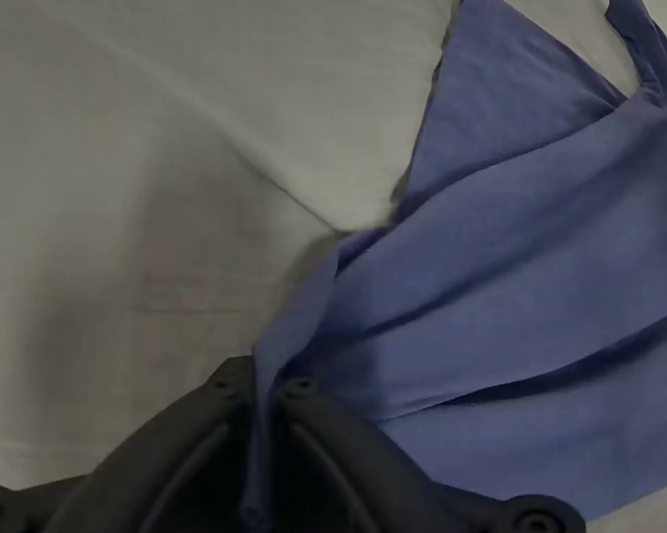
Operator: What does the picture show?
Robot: A black gripper is holding part of a folded blue-purple cloth on a pale fabric surface.
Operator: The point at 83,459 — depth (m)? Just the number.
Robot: 0.095
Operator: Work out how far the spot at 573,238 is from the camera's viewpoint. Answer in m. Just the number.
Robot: 0.162
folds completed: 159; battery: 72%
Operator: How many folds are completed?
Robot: 159 folds have been completed.
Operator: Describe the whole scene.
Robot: A black gripper at the bottom of the view is pinching the edge of a blue-purple piece of cloth. The cloth lies in loose folds to the right, on top of a pale, slightly wrinkled fabric surface. A soft shadow falls across the pale fabric on the left.
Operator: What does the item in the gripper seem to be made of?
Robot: Soft woven fabric
